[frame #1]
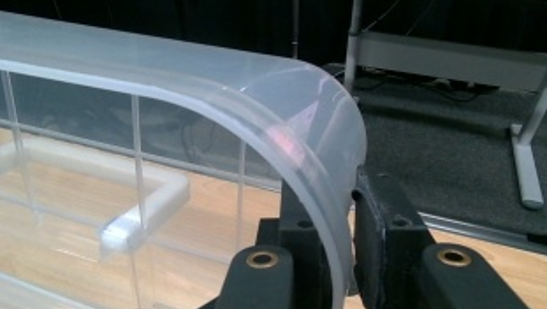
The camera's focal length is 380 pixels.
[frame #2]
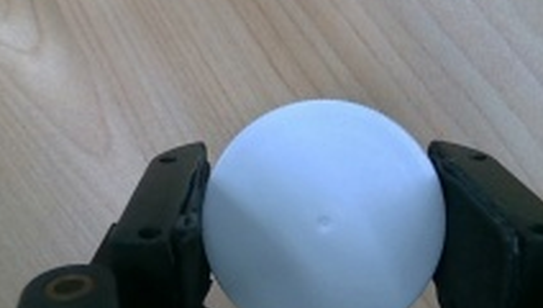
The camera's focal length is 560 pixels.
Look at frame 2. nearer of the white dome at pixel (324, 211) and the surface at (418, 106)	white dome at pixel (324, 211)
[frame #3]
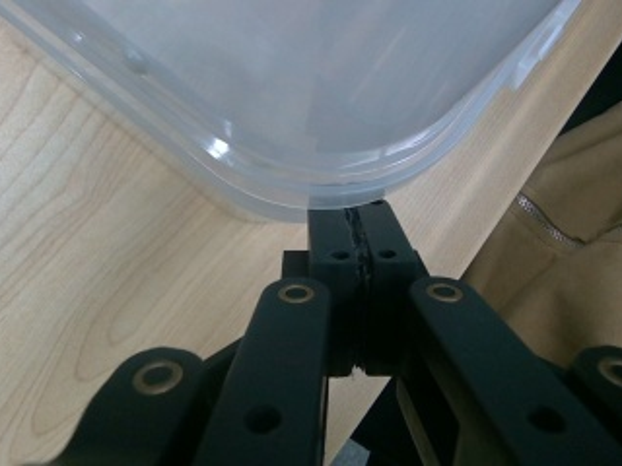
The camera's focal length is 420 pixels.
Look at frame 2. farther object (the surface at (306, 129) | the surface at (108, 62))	surface at (108, 62)
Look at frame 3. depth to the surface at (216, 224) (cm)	21
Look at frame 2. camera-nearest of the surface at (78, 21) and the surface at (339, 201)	surface at (339, 201)
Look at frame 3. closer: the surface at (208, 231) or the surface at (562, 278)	surface at (208, 231)
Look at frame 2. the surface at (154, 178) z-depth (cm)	9
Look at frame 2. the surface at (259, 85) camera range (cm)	16
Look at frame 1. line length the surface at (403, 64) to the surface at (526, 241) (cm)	80
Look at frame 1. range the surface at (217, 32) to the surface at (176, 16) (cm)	32
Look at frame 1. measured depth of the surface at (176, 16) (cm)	142
